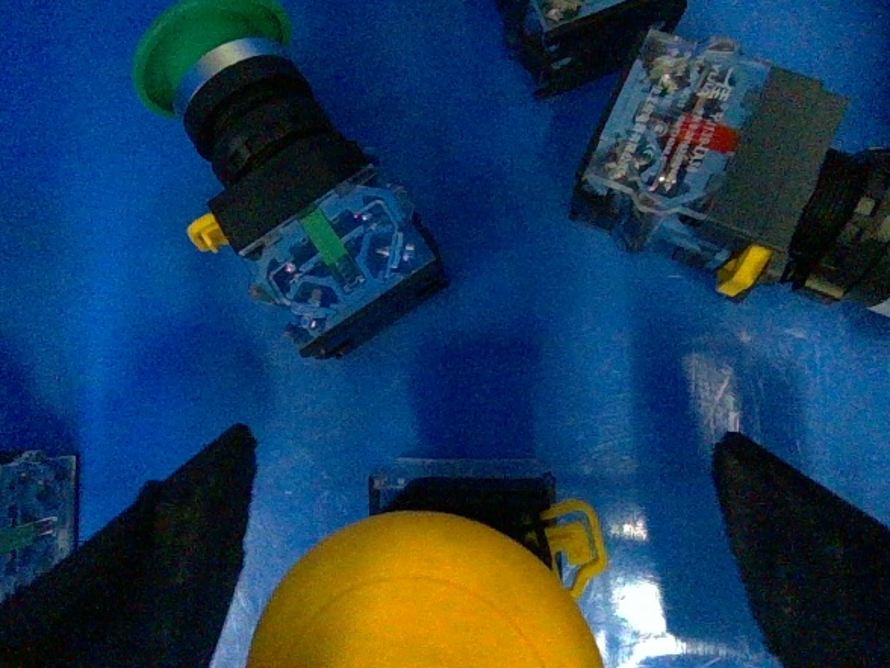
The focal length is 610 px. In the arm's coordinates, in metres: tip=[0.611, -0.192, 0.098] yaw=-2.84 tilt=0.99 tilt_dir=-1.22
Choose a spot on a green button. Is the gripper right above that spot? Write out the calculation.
Green button: pixel (214, 56)
Going straight down, the gripper lands at: (472, 474)
Error right in the image ≈ -0.051 m
Error up in the image ≈ 0.072 m
Image right, in the arm's axes = (cos(yaw), sin(yaw)) = (cos(-2.84), sin(-2.84)) = (-0.955, -0.297)
Image up, in the arm's axes = (-sin(yaw), cos(yaw)) = (0.297, -0.955)
Move = error right * image right + error up * image up = -0.051 * (-0.955, -0.297) + 0.072 * (0.297, -0.955) = (0.070, -0.054) m
Target = tip + move = (0.611, -0.192) + (0.070, -0.054) = (0.681, -0.246) m
Distance to move = sqrt(0.070^2 + (-0.054)^2) = 0.088 m
Lined up (within 0.02 m)? 0.088 >= 0.02, so no
